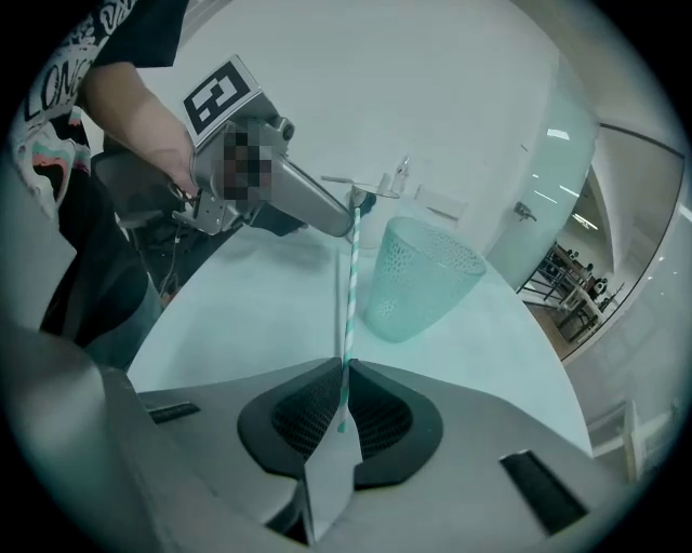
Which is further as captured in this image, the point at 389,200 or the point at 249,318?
the point at 389,200

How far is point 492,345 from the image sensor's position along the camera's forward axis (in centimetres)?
17.2

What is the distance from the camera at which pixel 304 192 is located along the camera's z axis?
0.125 m

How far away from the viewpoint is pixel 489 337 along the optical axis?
0.182m

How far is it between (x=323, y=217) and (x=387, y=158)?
0.861 meters

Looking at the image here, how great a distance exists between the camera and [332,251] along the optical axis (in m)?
0.264

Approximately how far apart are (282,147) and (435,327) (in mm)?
277

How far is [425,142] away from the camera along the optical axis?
665mm

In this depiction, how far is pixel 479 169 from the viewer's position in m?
0.707

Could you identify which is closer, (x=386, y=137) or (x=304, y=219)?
(x=304, y=219)

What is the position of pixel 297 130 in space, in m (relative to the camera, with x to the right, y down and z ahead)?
(-0.245, -0.748, 0.650)

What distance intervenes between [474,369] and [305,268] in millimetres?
248

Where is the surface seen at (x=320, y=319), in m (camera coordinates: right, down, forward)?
(-0.027, 0.045, 0.169)

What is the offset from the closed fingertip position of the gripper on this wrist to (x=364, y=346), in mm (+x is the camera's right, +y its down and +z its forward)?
(26, 16, 48)

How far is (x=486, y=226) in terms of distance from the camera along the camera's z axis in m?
0.932

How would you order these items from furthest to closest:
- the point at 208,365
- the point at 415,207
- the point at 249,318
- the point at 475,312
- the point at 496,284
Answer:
the point at 415,207, the point at 496,284, the point at 475,312, the point at 249,318, the point at 208,365

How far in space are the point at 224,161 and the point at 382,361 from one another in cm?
22.6

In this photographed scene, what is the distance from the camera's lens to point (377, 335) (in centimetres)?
16.6

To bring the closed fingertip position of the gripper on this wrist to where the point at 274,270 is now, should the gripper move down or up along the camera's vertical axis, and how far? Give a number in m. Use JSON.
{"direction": "up", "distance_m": 0.061}

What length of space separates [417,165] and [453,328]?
0.915 metres

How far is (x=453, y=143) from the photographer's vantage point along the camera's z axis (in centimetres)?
64.4

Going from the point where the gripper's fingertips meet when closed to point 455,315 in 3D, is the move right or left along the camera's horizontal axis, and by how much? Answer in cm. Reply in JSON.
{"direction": "right", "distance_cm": 16.4}

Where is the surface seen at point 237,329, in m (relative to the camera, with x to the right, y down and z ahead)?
(-0.107, 0.053, 0.140)

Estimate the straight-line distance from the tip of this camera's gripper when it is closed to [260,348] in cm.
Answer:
7.7

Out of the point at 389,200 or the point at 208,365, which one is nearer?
the point at 208,365

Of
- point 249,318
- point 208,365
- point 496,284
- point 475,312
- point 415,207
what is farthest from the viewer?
point 415,207

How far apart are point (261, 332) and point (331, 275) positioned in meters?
0.112
